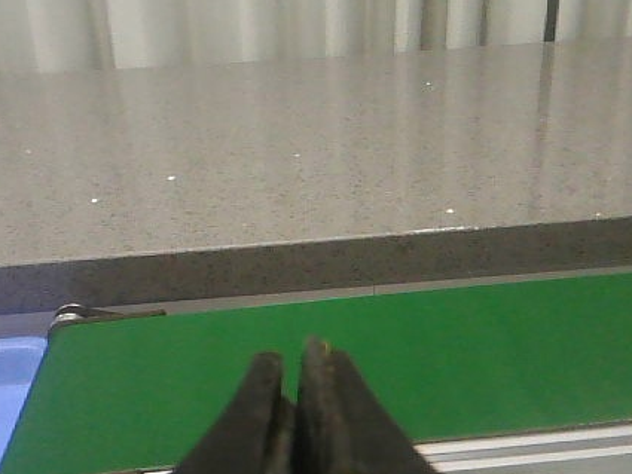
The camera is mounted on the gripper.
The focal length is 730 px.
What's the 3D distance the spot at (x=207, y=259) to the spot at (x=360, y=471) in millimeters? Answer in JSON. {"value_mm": 472}
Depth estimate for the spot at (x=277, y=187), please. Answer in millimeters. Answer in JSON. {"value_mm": 649}
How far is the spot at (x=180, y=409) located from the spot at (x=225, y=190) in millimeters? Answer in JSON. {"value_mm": 271}
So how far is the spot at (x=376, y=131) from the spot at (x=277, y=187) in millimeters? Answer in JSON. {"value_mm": 185}
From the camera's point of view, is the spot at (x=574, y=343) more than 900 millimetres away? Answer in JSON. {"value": false}
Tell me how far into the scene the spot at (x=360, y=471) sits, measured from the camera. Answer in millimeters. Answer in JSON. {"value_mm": 80}
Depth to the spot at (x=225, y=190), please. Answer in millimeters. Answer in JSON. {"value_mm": 647}
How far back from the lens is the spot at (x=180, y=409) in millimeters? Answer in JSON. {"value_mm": 414}
